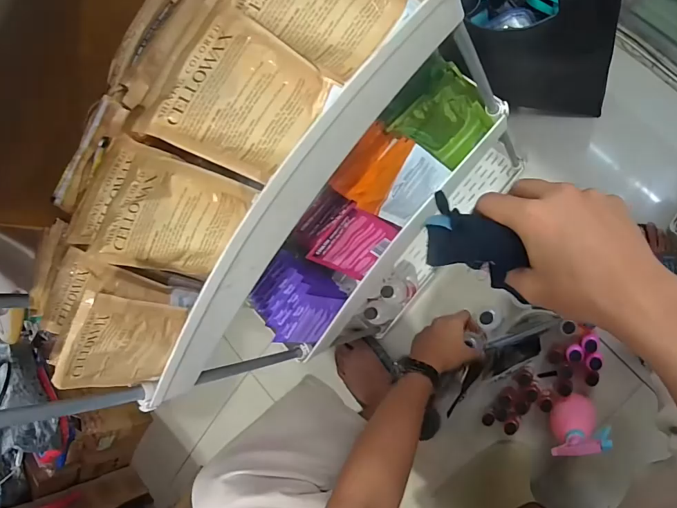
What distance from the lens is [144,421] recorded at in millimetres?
1177

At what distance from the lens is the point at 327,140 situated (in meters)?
0.265

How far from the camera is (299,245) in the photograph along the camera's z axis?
0.519 m

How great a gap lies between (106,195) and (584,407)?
2.336ft

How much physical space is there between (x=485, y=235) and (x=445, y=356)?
0.332 m

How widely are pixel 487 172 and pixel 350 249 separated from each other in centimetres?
35.0

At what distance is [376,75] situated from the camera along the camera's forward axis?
25.1cm

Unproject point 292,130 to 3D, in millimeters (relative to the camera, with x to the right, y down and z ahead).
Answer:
(-31, -76, 259)

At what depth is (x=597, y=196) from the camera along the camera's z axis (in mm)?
227

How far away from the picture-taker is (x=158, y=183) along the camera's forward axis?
24.6cm

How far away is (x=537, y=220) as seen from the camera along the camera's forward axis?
22.5 cm

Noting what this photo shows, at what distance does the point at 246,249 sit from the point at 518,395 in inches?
22.56

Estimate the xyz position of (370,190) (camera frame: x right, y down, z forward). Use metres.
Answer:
(0.032, -0.065, 0.439)

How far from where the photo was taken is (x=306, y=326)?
50.1cm

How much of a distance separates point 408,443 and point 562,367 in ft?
1.113

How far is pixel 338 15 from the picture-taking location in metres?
0.225

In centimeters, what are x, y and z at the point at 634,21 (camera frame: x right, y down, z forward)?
(55.1, -47.4, 59.3)
